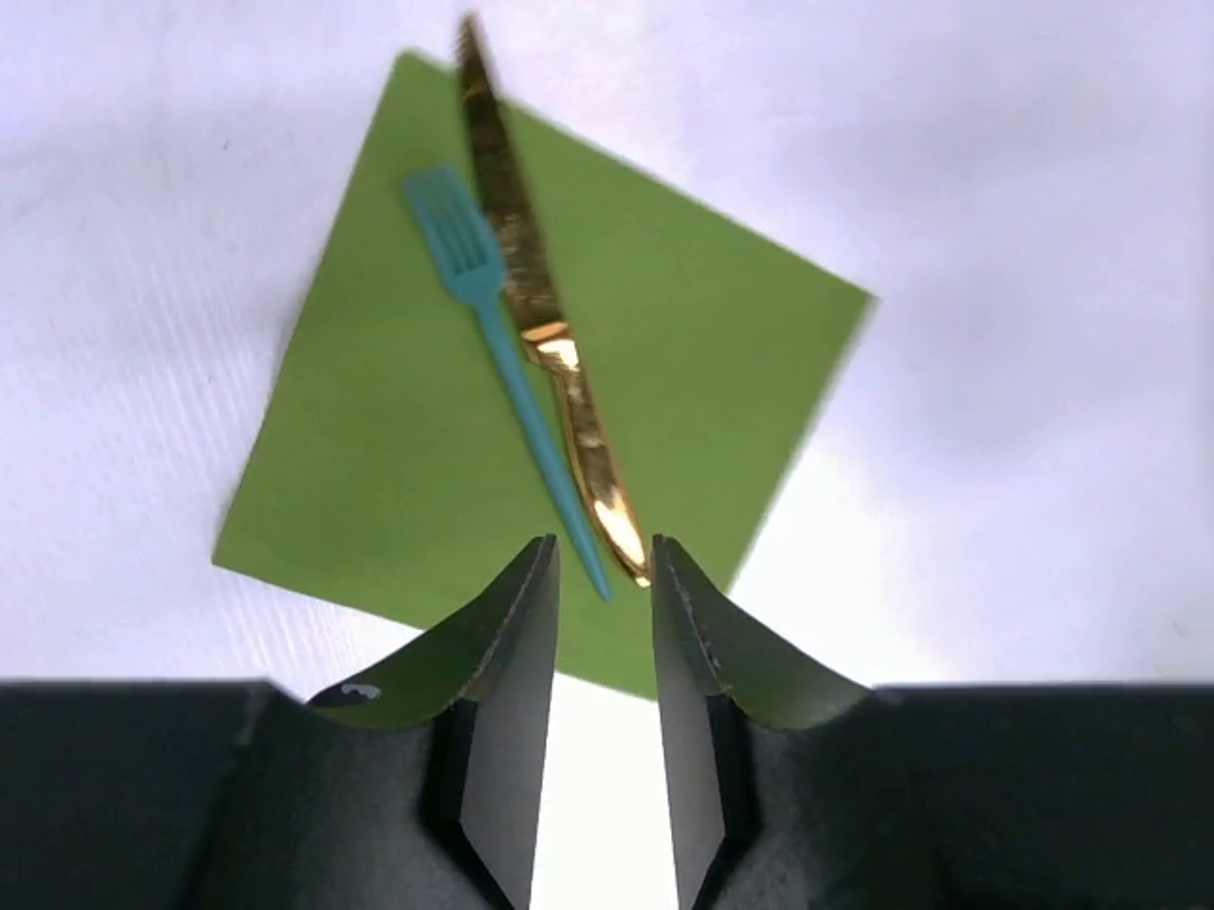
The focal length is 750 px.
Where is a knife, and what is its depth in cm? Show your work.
Pixel: (533, 302)
Endpoints: (457, 54), (622, 567)
Size in pixels = √((622 - 457)² + (567 - 54)²) = 539 px
Physical size ≈ 19.9 cm
Depth = focal length × physical size / size in pixels = 750 × 19.9 / 539 = 27.7 cm
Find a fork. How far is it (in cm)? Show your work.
Pixel: (461, 241)
Endpoints: (427, 169), (595, 536)
Size in pixels = √((595 - 427)² + (536 - 169)²) = 404 px
Physical size ≈ 15.2 cm
Depth = focal length × physical size / size in pixels = 750 × 15.2 / 404 = 28.2 cm
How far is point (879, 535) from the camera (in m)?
0.34
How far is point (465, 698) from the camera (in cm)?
7.1
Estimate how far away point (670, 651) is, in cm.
11.0
